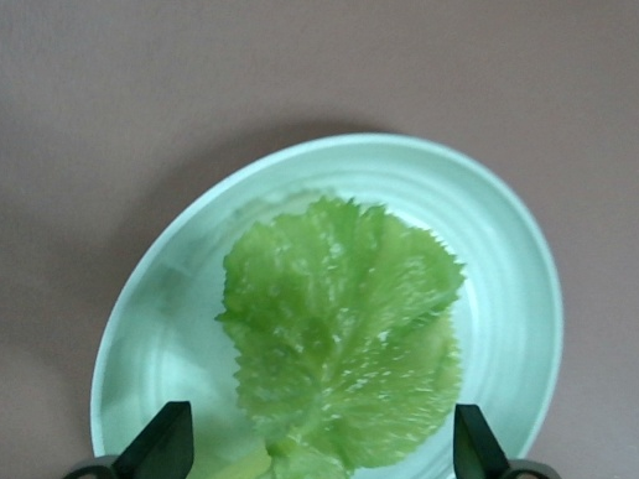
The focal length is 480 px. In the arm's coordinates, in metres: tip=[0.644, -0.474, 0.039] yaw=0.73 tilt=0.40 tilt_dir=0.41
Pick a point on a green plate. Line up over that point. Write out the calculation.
Green plate: pixel (166, 352)
Where the gripper would land: (301, 398)
Gap right in the picture ≈ -0.047 m
Gap up in the picture ≈ 0.024 m
Picture right, in the arm's axes = (cos(yaw), sin(yaw)) = (cos(0.73), sin(0.73)) = (0.745, 0.667)
Picture up, in the arm's axes = (-sin(yaw), cos(yaw)) = (-0.667, 0.745)
Move = gap right × picture right + gap up × picture up = -0.047 × (0.745, 0.667) + 0.024 × (-0.667, 0.745) = (-0.051, -0.013) m
New position = tip + move = (0.644, -0.474) + (-0.051, -0.013) = (0.593, -0.487) m
Distance to move = √((-0.051)² + (-0.013)²) = 0.053 m
Lined up before the move (within 0.02 m)? 0.053 ≥ 0.02, so no
